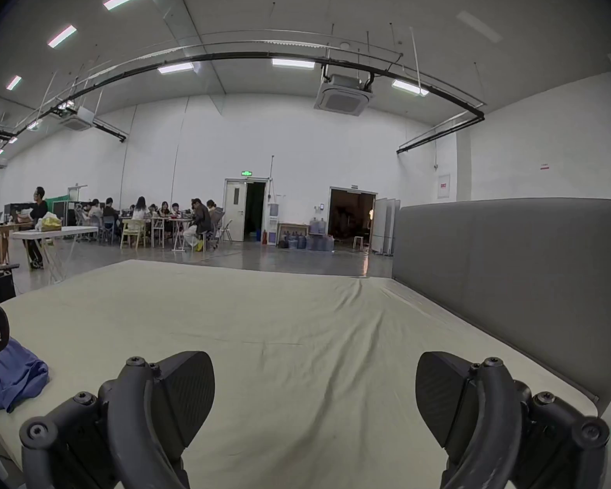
distance from camera to the point at (350, 84): 329.1 centimetres
distance from camera to the point at (293, 341): 59.5 centimetres
distance from camera to the point at (233, 312): 75.3 centimetres
distance from camera to the point at (280, 287): 110.3 centimetres
distance from camera to the point at (464, 141): 602.6 centimetres
distance from camera to the point at (161, 139): 626.9 centimetres
the point at (233, 312) distance from the point at (464, 141): 886.9 centimetres
